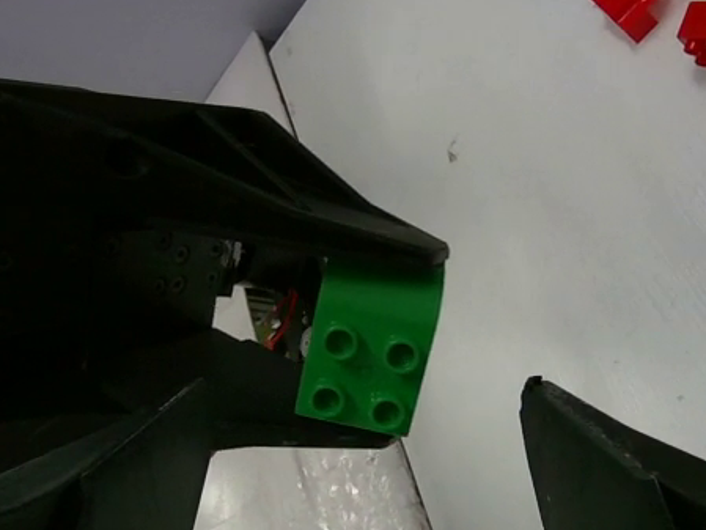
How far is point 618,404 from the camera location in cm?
34.1

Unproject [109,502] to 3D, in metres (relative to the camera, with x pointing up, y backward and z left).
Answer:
(-0.035, -0.090, 0.036)

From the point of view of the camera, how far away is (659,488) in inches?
3.01

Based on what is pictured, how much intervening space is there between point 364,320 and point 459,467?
291 mm

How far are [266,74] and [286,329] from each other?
0.28 m

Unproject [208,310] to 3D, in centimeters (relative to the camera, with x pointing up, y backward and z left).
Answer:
(-1.6, -21.1, 4.9)

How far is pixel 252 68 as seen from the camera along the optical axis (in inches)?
27.61

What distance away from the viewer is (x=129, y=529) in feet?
0.32

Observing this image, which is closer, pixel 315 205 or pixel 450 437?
pixel 315 205

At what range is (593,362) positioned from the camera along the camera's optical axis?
0.36m

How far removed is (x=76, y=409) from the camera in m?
0.15

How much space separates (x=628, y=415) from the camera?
336 mm

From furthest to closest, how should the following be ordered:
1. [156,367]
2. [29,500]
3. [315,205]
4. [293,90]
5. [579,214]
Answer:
[293,90]
[579,214]
[156,367]
[315,205]
[29,500]

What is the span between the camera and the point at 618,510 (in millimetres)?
86

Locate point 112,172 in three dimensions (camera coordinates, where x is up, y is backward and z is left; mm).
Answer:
(20, -137, 52)

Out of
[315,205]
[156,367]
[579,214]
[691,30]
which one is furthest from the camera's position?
[579,214]

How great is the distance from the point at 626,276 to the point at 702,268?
1.60 inches

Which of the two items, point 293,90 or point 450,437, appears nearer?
point 450,437

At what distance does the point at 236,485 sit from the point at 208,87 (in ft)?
1.51

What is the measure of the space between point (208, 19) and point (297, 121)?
170 mm

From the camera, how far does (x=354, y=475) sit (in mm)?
484

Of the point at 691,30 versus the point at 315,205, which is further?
the point at 691,30

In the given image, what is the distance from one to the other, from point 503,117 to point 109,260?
0.33 meters
